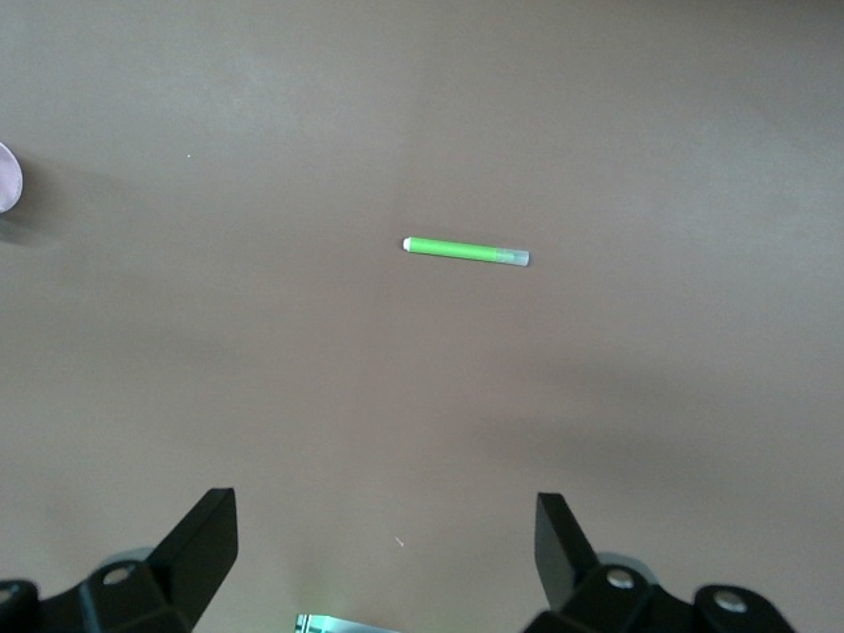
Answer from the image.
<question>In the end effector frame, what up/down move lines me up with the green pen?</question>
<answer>up 9 cm</answer>
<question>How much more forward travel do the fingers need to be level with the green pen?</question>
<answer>39 cm</answer>
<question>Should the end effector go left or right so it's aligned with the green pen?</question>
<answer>right</answer>
